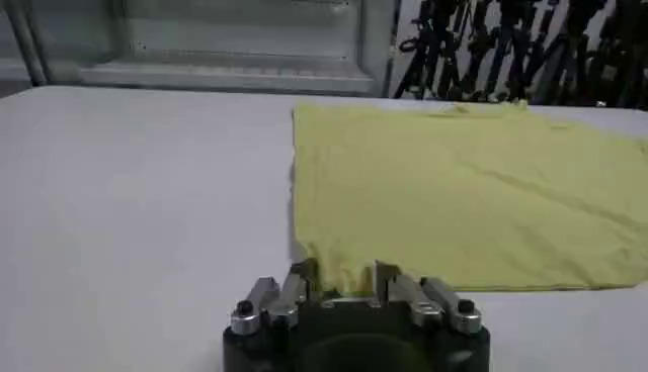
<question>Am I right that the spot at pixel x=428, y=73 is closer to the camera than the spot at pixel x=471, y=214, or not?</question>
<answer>no</answer>
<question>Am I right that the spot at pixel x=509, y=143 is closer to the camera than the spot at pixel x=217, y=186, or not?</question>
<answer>no</answer>
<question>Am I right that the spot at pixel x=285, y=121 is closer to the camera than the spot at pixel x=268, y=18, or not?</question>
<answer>yes</answer>
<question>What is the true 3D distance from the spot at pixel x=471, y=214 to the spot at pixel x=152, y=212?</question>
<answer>approx. 28.4 cm</answer>
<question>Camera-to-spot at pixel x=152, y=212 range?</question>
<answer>approx. 28.3 cm</answer>
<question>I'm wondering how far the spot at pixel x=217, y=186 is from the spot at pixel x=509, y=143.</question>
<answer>approx. 40.2 cm</answer>
